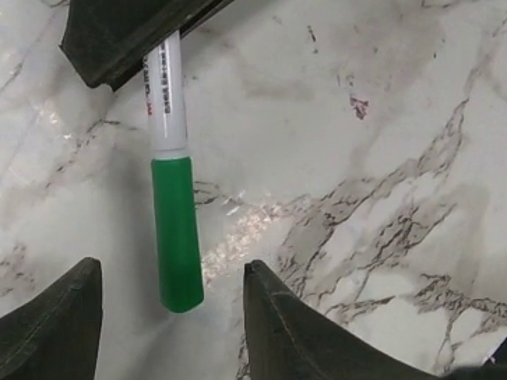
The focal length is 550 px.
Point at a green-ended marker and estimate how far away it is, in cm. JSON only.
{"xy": [182, 289], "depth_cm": 14.8}
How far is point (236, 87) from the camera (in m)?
0.183
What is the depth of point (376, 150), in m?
0.198
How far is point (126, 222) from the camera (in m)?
0.171
